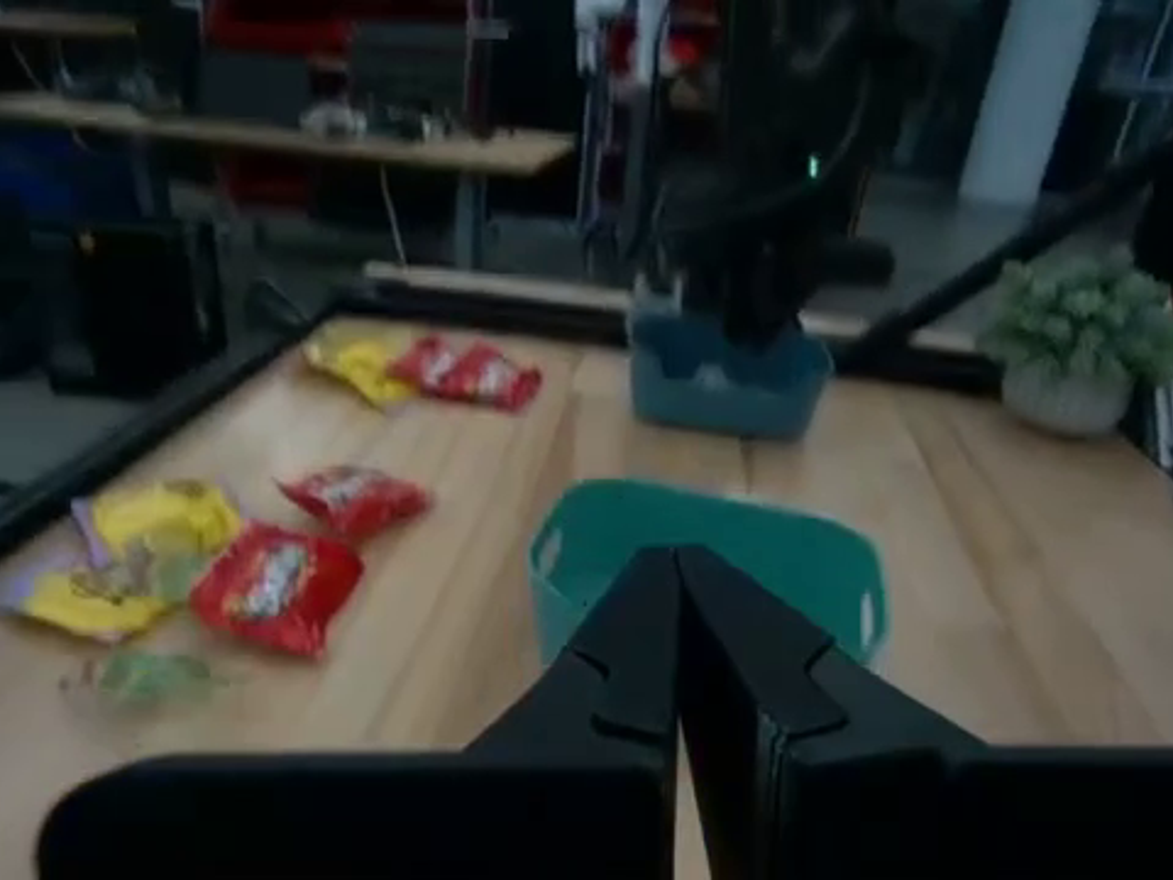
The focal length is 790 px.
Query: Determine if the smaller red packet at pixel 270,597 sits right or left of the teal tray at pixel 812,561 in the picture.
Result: left
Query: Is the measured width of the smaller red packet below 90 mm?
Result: yes
